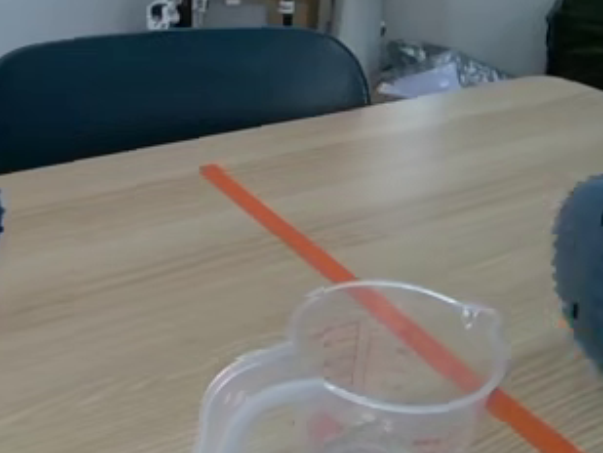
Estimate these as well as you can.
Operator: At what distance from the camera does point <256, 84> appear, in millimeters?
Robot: 864
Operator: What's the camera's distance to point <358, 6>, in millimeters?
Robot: 2671
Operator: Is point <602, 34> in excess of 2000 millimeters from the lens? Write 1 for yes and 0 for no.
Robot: 1
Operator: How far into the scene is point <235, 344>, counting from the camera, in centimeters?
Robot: 48.0
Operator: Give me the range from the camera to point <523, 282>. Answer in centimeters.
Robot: 57.3
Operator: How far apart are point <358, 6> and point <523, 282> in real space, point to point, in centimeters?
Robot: 224.4
